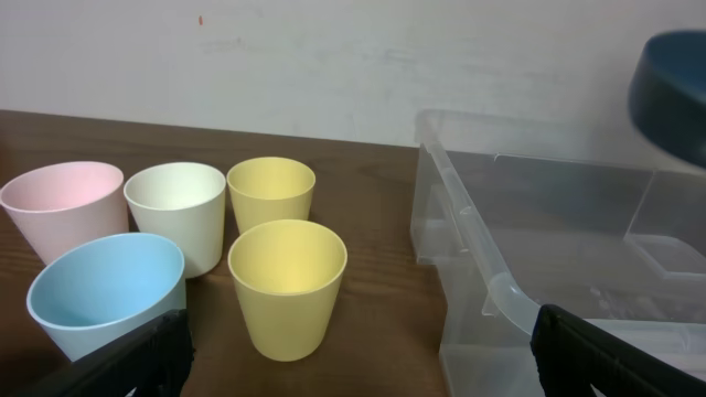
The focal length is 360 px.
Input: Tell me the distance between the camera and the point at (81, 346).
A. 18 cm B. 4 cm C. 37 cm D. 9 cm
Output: A.
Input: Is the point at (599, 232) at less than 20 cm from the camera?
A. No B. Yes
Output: A.
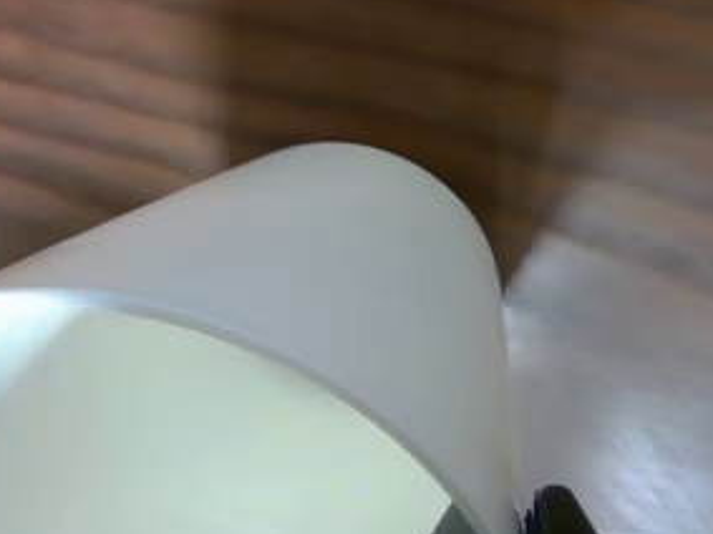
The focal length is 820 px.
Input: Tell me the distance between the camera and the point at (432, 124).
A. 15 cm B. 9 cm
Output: A.
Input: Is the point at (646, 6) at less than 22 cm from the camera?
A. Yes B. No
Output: A.
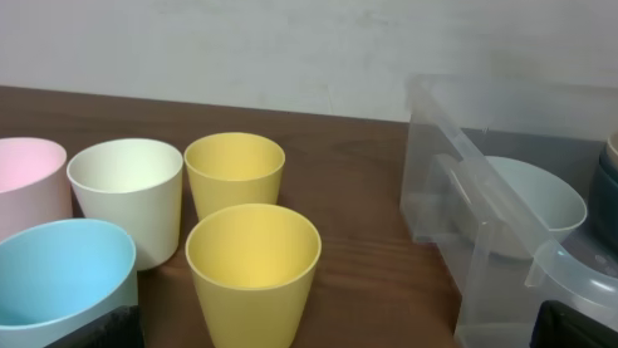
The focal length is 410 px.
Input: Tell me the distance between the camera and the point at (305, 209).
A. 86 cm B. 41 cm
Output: B.
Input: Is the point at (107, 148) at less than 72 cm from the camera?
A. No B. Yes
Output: B.
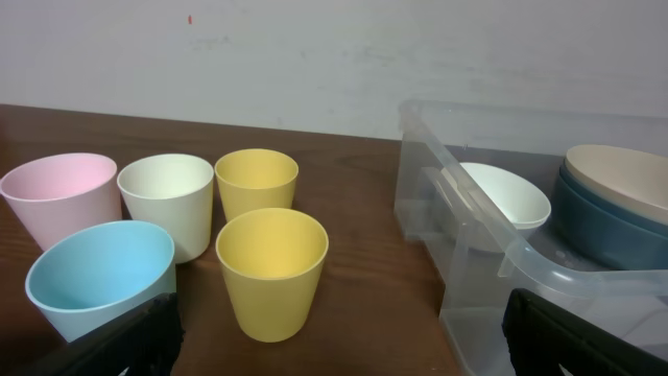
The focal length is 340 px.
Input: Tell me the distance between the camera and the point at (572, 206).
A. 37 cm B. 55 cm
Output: A.
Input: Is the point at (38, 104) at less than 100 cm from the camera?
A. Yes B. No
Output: A.
